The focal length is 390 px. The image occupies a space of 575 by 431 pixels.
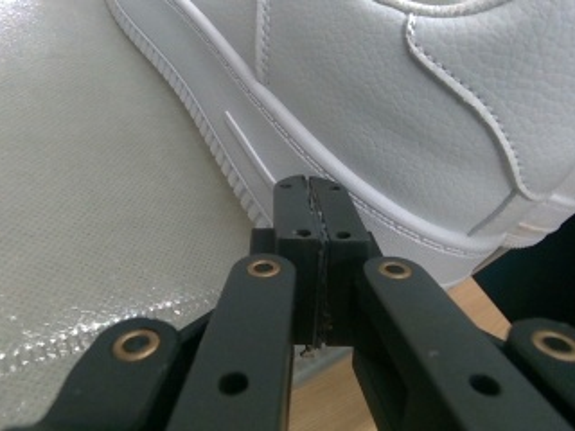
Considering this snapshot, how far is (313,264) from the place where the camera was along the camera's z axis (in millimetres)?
86

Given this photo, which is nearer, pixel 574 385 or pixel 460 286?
pixel 574 385

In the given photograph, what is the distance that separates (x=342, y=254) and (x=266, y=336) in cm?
3.2

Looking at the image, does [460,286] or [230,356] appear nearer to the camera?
[230,356]

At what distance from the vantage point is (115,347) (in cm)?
5.8

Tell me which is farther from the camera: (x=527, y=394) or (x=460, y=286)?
(x=460, y=286)

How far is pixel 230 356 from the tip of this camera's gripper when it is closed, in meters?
0.061

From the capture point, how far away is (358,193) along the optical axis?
0.447 ft

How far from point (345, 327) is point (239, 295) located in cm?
3.2

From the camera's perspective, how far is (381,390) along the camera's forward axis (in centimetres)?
7.1

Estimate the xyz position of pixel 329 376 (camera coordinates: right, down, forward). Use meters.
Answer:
(0.037, 0.141, 0.342)

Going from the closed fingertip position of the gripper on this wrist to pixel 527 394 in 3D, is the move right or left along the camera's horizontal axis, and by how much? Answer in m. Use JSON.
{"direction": "right", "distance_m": 0.022}

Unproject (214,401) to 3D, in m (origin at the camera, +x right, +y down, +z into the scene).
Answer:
(-0.009, 0.023, 0.048)

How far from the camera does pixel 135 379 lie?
0.053m

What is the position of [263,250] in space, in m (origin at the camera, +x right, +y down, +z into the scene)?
(-0.006, 0.008, 0.092)

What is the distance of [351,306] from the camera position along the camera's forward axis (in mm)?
88

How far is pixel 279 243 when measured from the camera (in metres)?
0.085

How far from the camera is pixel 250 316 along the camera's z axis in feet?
0.208

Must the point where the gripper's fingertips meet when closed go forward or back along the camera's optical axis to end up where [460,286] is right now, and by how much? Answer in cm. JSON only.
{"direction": "forward", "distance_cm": 43.0}

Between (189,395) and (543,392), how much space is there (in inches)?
1.91

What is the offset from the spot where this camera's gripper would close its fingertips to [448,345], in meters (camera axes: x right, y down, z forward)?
(0.015, 0.013, -0.055)

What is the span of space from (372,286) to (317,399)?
0.935 ft

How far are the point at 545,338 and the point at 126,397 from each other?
62mm

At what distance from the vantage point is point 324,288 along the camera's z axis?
87 millimetres
